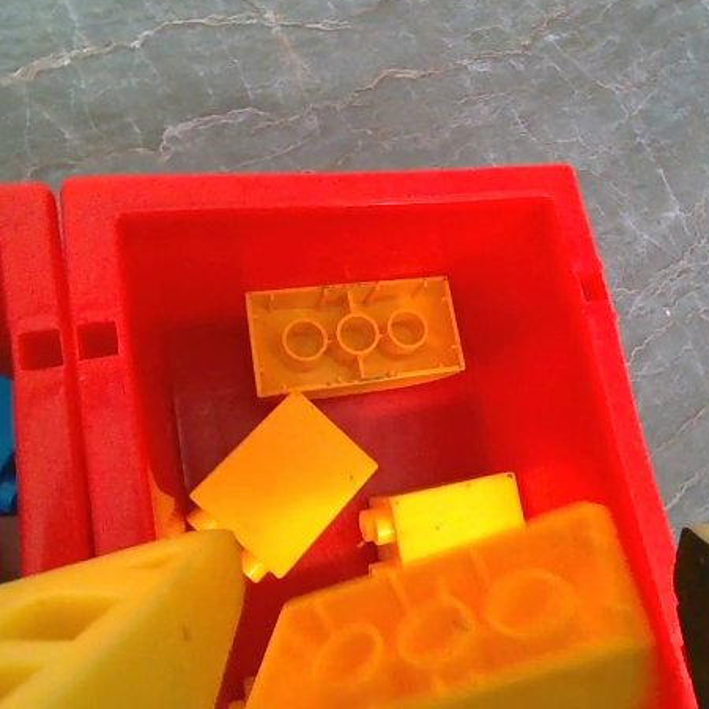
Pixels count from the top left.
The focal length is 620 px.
Reaching the red tray @ [167, 251] means the fingers travel 6.4 cm to the left, 2.9 cm up and 6.1 cm forward.
The side-to-side move that centers the gripper on the orange lego @ [336, 339] is 3.5 cm to the left.
The axial distance from the jaws to the orange lego @ [336, 339] is 9.4 cm.
